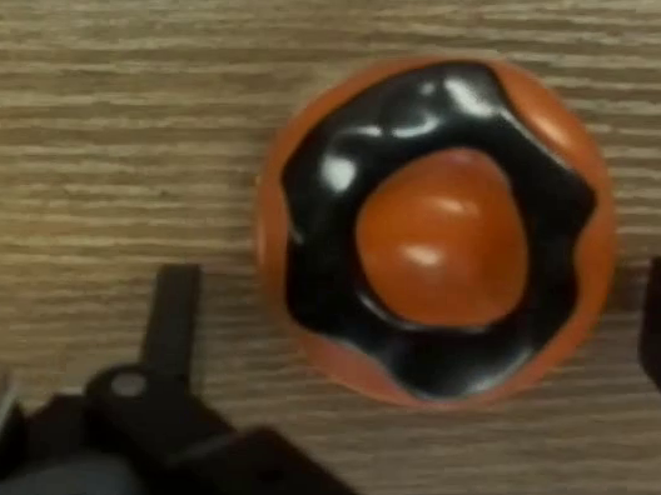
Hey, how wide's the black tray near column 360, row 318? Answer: Not found
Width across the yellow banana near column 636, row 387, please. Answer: Not in this picture
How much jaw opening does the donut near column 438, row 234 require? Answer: 6.0 cm
